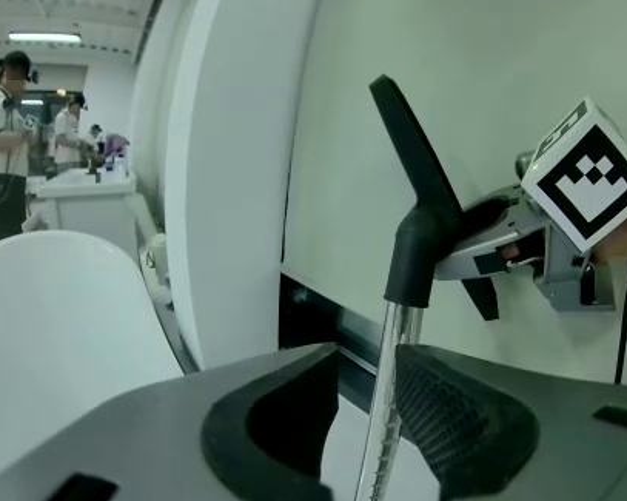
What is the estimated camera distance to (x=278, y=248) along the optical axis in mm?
472

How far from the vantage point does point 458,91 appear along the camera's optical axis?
0.190m

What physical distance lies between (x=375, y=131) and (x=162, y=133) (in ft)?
5.205

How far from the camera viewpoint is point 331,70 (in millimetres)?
316

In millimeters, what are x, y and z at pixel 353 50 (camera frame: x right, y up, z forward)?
(46, 304, 279)

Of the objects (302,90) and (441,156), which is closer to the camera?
(441,156)

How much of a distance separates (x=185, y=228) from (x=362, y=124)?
30.8cm

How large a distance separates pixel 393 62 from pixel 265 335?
0.562 meters

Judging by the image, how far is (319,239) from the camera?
0.396 metres

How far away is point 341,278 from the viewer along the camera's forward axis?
37.2 cm

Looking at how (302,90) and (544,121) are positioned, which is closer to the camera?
(544,121)

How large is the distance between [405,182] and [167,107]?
5.360 ft

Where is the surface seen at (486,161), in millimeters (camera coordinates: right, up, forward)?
(175, 93, 187)

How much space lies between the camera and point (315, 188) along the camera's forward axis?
0.383 metres

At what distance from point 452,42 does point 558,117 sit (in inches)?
5.98

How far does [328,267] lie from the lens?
389 mm

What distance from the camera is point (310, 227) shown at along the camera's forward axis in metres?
0.409

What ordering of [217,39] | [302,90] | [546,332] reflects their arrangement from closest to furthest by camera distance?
[546,332]
[217,39]
[302,90]

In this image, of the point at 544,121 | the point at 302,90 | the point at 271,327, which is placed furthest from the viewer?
the point at 271,327

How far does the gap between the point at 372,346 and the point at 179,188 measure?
0.616 meters

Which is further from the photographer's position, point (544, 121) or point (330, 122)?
point (330, 122)

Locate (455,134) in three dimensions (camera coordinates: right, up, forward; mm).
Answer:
(151, 128, 205)

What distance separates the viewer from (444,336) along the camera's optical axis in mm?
254
